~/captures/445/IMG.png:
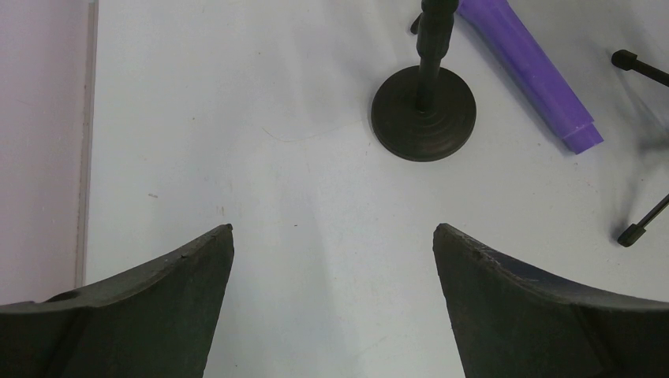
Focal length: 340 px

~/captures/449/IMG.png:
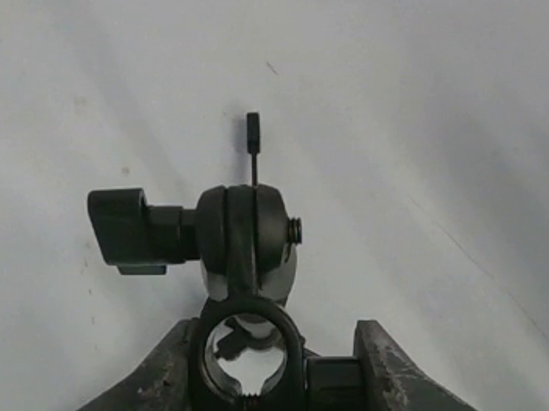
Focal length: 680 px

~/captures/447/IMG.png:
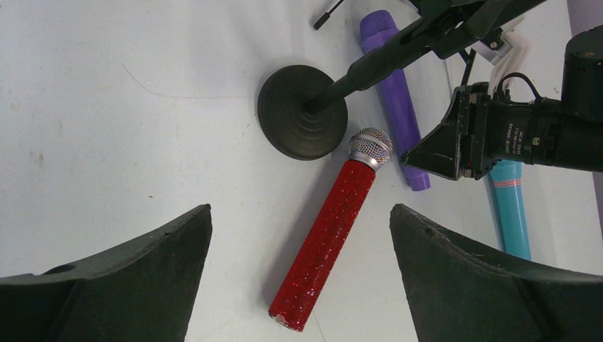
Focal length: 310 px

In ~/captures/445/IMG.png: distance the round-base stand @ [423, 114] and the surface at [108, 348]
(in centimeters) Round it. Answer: 33 cm
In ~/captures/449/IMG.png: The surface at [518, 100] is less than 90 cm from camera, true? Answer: yes
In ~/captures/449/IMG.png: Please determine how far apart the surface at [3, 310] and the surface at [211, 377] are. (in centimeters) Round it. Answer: 28 cm
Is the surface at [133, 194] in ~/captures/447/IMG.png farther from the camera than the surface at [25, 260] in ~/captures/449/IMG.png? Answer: no
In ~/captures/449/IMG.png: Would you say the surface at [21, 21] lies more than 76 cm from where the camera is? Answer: no
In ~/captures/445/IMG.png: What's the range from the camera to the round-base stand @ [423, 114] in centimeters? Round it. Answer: 35 cm
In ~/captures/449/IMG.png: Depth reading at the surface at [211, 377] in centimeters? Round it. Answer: 12 cm
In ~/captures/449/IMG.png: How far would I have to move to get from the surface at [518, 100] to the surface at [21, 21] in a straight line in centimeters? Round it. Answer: 30 cm
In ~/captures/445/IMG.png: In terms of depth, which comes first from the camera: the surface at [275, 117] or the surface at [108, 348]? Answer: the surface at [108, 348]
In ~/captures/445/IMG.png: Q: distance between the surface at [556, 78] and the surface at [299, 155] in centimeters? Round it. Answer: 27 cm
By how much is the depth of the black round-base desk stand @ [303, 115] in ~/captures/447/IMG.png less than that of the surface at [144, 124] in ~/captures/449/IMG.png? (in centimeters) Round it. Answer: 6 cm
